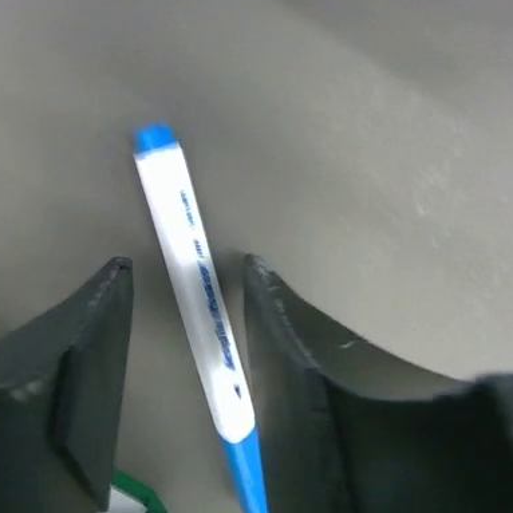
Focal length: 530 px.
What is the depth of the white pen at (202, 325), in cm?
14.8
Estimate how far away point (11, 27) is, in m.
0.15
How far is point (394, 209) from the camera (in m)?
0.14
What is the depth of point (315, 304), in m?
0.15
